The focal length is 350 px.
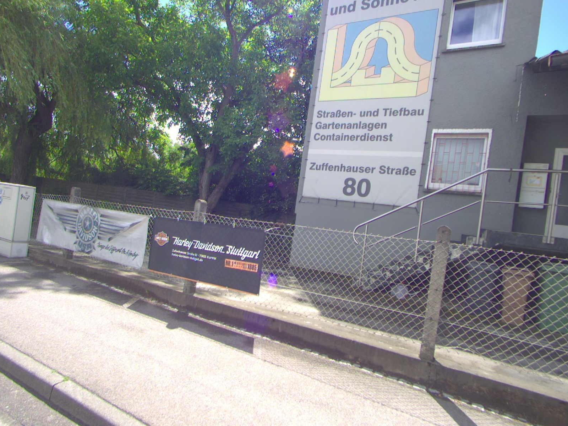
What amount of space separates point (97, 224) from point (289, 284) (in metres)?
3.81

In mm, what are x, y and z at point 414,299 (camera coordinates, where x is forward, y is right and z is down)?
(7260, 2653, 1701)

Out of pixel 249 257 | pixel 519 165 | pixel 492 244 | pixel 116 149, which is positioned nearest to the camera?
pixel 249 257

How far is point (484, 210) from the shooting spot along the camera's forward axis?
313 inches

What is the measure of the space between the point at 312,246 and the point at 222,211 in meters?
8.85

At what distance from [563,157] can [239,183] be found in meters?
14.0

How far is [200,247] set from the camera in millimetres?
4721

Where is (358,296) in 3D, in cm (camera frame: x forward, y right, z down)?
(682, 142, 156)

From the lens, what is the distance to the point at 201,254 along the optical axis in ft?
15.5

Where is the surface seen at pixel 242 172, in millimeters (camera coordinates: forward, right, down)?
(18771, -2249, -2076)

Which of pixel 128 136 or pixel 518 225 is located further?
pixel 128 136

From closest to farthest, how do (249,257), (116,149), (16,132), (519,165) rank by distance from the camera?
(249,257) < (519,165) < (16,132) < (116,149)

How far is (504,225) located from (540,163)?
1637 millimetres

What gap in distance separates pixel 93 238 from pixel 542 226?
9.09 m

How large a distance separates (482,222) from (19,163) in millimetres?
21211

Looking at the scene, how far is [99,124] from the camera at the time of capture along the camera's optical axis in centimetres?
1602

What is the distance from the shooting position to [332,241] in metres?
9.42

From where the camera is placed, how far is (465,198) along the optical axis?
8128 mm

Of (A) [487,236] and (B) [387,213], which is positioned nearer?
(A) [487,236]

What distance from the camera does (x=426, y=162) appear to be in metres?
8.57

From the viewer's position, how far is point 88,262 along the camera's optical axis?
6.72 metres

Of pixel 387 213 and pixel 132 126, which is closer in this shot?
pixel 387 213

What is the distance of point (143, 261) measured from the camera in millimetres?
5188
